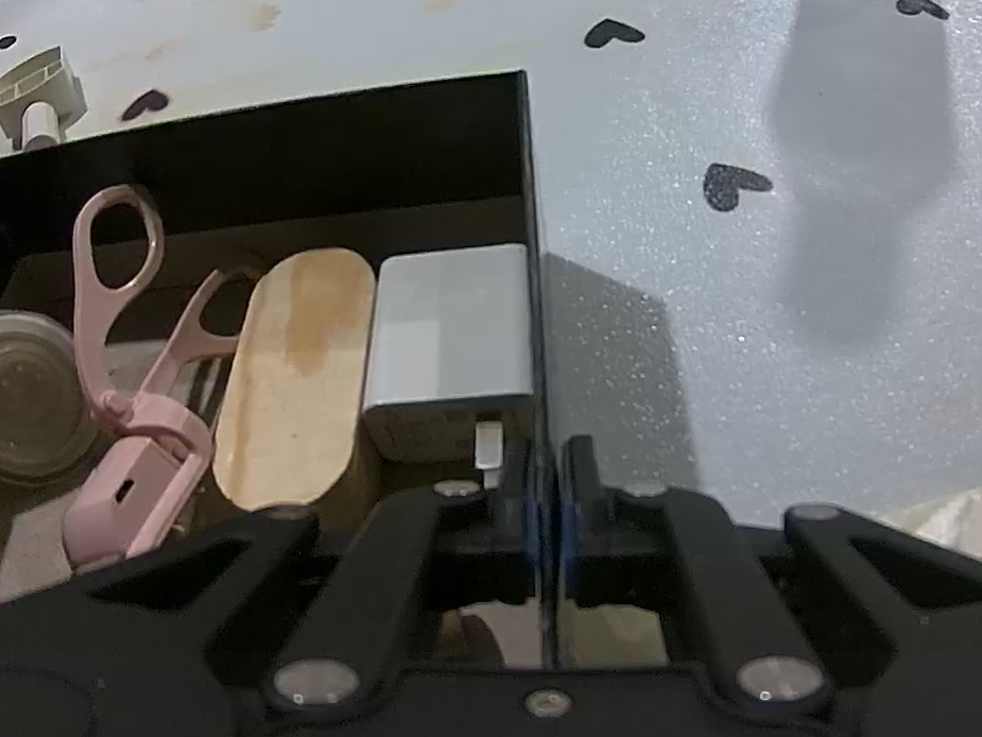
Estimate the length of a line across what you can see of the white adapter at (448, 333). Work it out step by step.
Actual size ≈ 5.7 cm
Opposite edges: (448, 251), (448, 460)
Size in the image = 460 - 251 = 209 px
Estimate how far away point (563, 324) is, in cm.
23.6
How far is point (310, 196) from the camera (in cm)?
21.6
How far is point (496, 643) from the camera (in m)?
0.151
